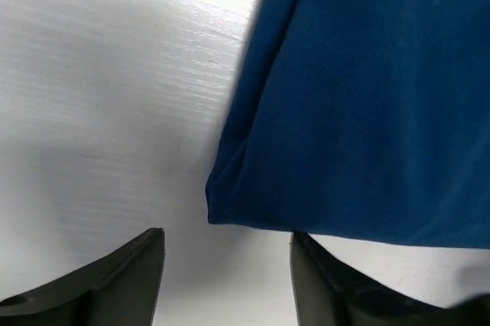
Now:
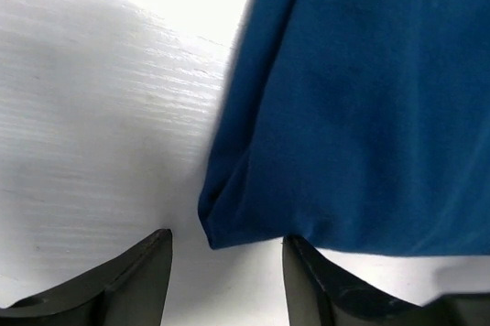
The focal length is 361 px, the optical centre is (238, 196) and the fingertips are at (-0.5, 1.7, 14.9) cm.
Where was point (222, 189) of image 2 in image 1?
[222, 172]
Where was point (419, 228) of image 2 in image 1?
[418, 217]
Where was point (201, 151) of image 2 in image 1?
[211, 136]
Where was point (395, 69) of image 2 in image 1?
[387, 63]
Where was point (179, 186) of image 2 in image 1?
[190, 167]
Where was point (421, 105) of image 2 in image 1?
[421, 98]
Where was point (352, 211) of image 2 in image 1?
[349, 200]
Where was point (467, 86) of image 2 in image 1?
[469, 80]
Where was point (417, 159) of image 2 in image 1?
[414, 150]
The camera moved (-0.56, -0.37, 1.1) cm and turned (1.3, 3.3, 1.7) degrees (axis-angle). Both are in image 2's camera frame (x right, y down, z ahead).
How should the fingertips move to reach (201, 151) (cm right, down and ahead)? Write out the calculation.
Match in image 1: (211, 136)
Lens distortion: small, but the shift is too small to rely on once the turn is undone
Estimated depth ≈ 13.7 cm
Right of the camera = (x - centre x) · depth / focal length = (201 - 238) · 13.7 / 361 = -1.4 cm
Down from the camera = (y - centre y) · depth / focal length = (151 - 196) · 13.7 / 361 = -1.7 cm
Offset = (right, down, depth) - fingertips = (-1.4, -1.7, 13.7) - (-0.5, 1.7, 14.9) = (-0.9, -3.4, -1.2) cm
Between the fingers? no
